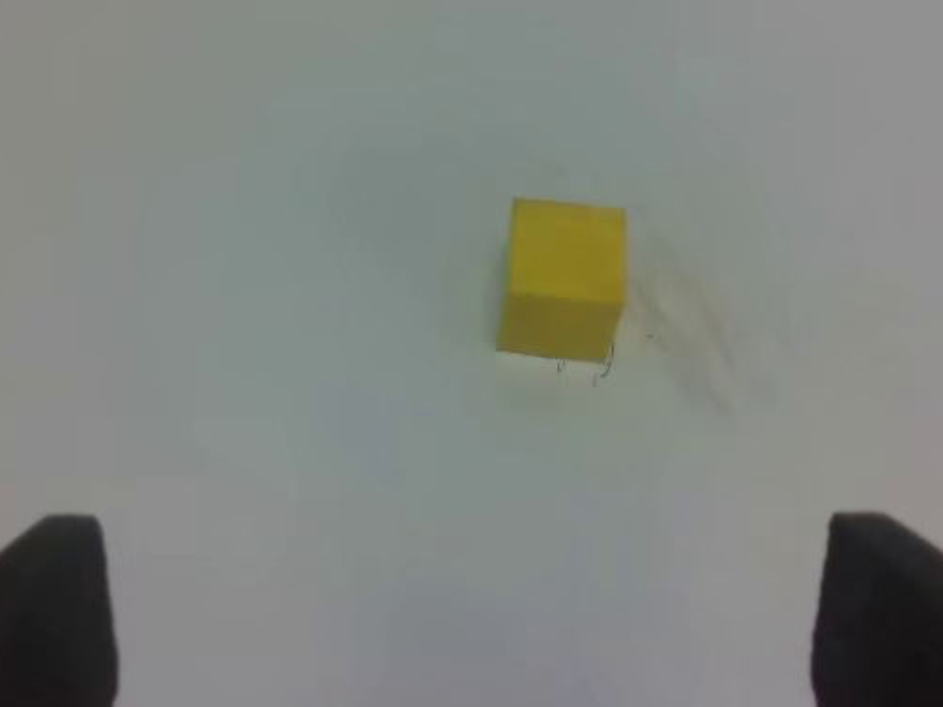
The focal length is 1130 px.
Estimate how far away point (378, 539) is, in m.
0.369
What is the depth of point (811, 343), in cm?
41.1
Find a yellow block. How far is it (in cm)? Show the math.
Position in the image: (567, 275)
Edges: (507, 274), (626, 287)
Span in pixels = √((626 − 507)² + (287 − 274)²) = 120 px
Real span ≈ 3.8 cm
Depth = focal length × real span / span in pixels = 1130 × 3.8 / 120 = 35.8 cm
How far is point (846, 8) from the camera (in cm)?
50.8
